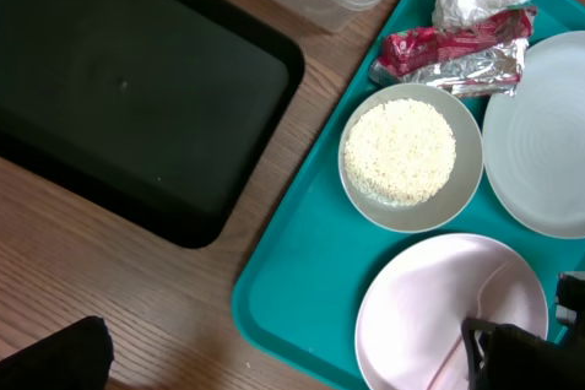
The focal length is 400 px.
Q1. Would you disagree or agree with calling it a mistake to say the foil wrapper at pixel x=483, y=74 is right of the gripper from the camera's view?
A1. disagree

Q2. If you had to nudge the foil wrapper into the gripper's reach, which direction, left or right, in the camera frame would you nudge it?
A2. left

